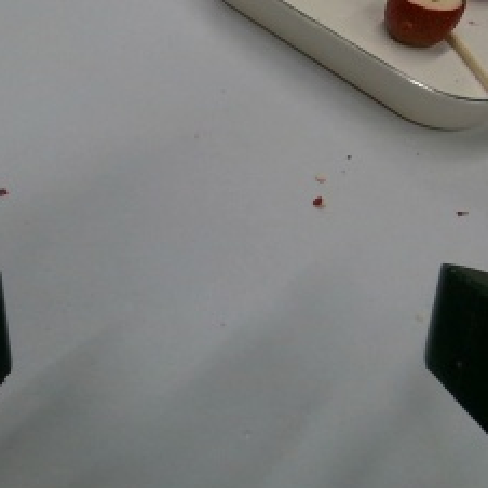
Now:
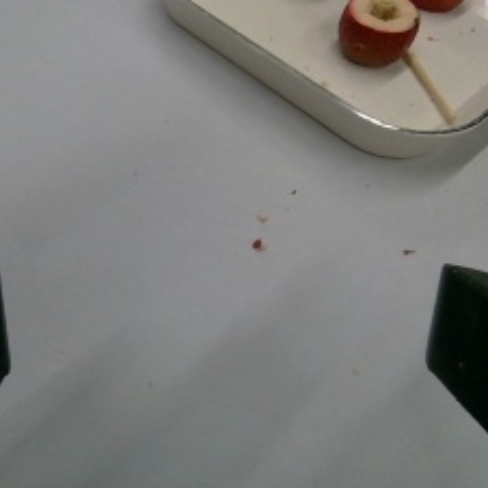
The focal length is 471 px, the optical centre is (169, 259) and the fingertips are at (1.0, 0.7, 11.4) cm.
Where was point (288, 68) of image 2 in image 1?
[339, 38]
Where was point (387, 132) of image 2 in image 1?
[437, 99]
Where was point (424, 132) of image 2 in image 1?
[472, 100]
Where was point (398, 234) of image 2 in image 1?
[449, 197]
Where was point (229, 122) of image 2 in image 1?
[283, 92]
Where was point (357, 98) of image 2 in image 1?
[406, 69]
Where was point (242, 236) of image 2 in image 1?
[300, 197]
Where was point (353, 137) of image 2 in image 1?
[403, 108]
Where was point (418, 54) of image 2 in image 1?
[461, 36]
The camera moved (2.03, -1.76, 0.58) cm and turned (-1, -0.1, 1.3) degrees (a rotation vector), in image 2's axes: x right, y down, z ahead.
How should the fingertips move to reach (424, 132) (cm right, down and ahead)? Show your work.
In image 1: (472, 100)
Lens distortion: small
Corrected for the turn = (472, 100) rotated by (1, 0.1, -1.3) degrees = (471, 84)
Disparity in y = 84 - 132 = -48 px
Pixels from centre = 84 - 259 = -175 px
Depth = (focal length * move down - pixels from centre * move ahead) / disparity = (471 * (-1.76) - (-175) * 0.58) / (-48) = (-828.96 - (-101.5)) / (-48) = -727.46 / (-48) = 15.2 cm
Right of the camera = (x - centre x) * depth / focal length = (424 - 169) * 15.2 / 471 = 8.2 cm
Down from the camera = (y - centre y) * depth / focal length = (132 - 259) * 15.2 / 471 = -4.1 cm
Offset = (right, down, depth) - fingertips = (8.2, -4.1, 15.2) - (1.0, 0.7, 11.4) = (7.2, -4.8, 3.8) cm
Between the fingers? no
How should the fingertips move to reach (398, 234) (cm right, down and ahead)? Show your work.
In image 1: (449, 197)
Lens distortion: small
Corrected for the turn = (449, 197) rotated by (1, 0.1, -1.3) degrees = (449, 182)
Disparity in y = 182 - 234 = -52 px
Pixels from centre = 182 - 259 = -77 px
Depth = (focal length * move down - pixels from centre * move ahead) / disparity = (471 * (-1.76) - (-77) * 0.58) / (-52) = (-828.96 - (-44.66)) / (-52) = -784.3 / (-52) = 15.1 cm
Right of the camera = (x - centre x) * depth / focal length = (398 - 169) * 15.1 / 471 = 7.3 cm
Down from the camera = (y - centre y) * depth / focal length = (234 - 259) * 15.1 / 471 = -0.8 cm
Offset = (right, down, depth) - fingertips = (7.3, -0.8, 15.1) - (1.0, 0.7, 11.4) = (6.3, -1.5, 3.7) cm
Between the fingers? no
